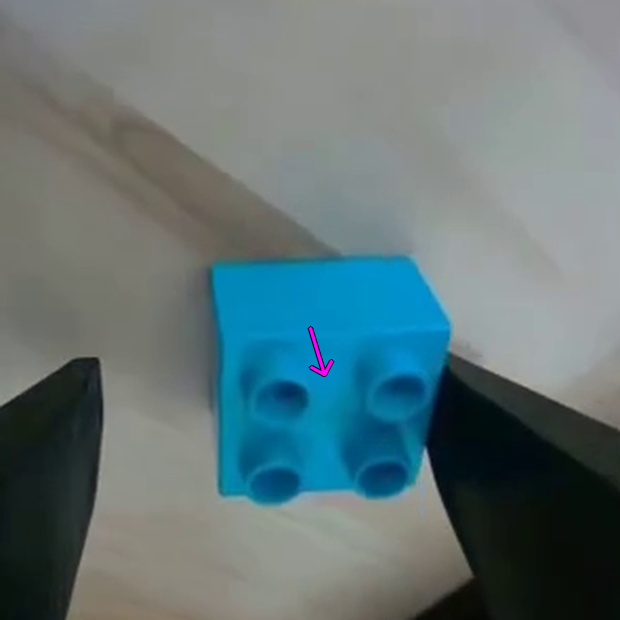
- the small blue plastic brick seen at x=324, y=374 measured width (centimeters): 3
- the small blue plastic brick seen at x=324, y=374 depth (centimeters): 10
